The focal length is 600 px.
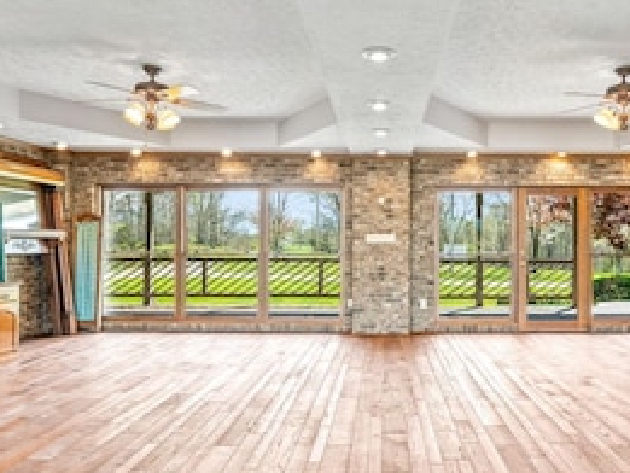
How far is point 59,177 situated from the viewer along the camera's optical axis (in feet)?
28.1

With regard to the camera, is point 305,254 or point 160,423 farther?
point 305,254

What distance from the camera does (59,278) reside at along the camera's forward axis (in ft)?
28.9

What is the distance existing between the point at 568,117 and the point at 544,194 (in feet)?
4.63

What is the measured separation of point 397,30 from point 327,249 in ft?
19.0

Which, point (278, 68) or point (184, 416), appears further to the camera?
point (278, 68)

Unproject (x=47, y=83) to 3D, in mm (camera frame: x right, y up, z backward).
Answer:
(-2593, 1504, -6407)

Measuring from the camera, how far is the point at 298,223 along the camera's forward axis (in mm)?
9182

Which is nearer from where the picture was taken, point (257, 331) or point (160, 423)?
point (160, 423)

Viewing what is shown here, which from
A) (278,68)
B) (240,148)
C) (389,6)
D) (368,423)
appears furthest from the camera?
(240,148)

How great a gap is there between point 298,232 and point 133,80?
3.75m

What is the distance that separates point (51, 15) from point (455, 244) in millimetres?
6094

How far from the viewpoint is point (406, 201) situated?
8578 mm

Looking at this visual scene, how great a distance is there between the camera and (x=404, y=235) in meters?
8.54

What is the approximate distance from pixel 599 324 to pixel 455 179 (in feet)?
9.74

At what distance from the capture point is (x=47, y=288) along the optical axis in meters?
8.94

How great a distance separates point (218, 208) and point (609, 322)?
5986 millimetres

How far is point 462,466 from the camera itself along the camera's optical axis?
10.6 ft

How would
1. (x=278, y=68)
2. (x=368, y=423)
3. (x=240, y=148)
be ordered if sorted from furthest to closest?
(x=240, y=148) → (x=278, y=68) → (x=368, y=423)

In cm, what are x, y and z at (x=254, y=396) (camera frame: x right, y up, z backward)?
(-45, -131, -496)

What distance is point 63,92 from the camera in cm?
677

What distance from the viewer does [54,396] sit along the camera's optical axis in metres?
5.10

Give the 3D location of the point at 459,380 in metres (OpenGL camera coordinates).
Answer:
(1.37, -1.33, -5.43)
